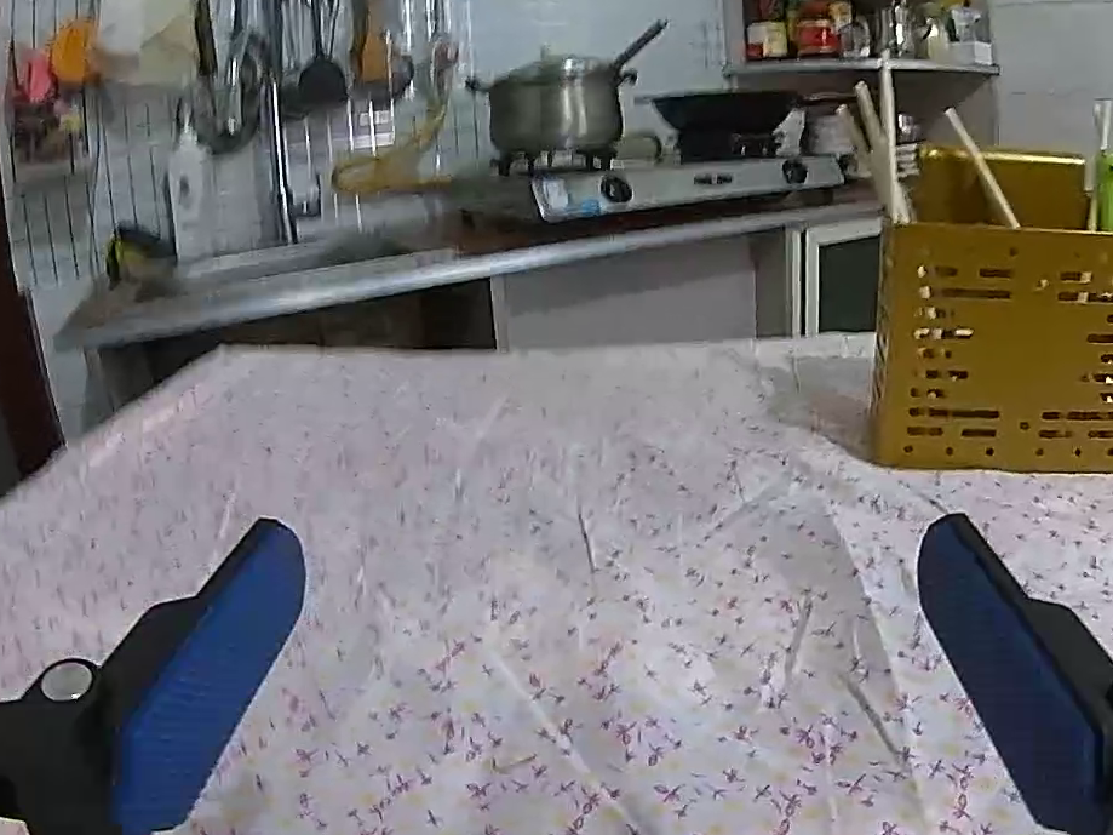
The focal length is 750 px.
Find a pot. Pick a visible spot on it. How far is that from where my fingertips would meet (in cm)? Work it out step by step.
Where the fingertips would meet: pixel (604, 513), depth: about 13.1 cm
Pot: pixel (549, 104), depth: about 126.1 cm
Forward = object depth - fingertip depth = 126.1 - 13.1 = 113.0 cm
Right of the fingertips: about -9.8 cm
Down from the fingertips: about -40.5 cm
Straight-line distance = sqrt(forward^2 + right^2 + down^2) = sqrt(113.0^2 + (-9.8)^2 + (-40.5)^2) = 120.4 cm
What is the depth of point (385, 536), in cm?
33.1
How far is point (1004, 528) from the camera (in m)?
0.298
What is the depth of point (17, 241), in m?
1.113
